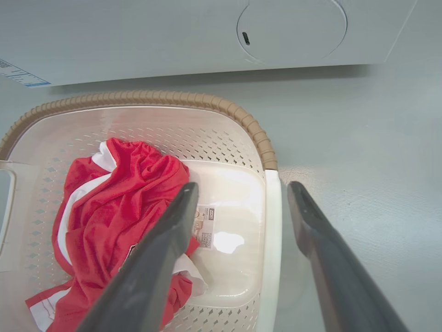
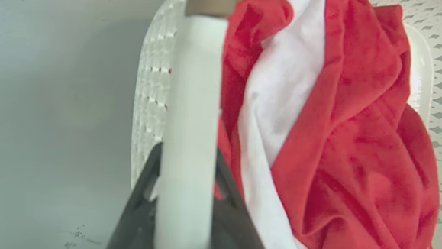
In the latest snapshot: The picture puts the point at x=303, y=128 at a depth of 0.157 m.
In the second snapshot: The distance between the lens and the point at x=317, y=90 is 0.161 m.
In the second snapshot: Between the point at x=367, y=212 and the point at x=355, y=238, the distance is 0.013 m.
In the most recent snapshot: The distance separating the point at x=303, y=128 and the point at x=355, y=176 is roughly 0.037 m.
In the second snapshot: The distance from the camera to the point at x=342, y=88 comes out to 0.173 m.
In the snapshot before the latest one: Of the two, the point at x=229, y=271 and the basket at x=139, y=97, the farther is the point at x=229, y=271.
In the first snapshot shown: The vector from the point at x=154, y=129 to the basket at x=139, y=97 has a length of 0.045 m.
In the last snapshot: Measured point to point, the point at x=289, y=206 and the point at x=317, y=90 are 0.050 m apart.
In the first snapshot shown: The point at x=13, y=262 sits 0.239 m from the camera.
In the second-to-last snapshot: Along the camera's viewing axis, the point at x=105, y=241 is 0.224 m out.
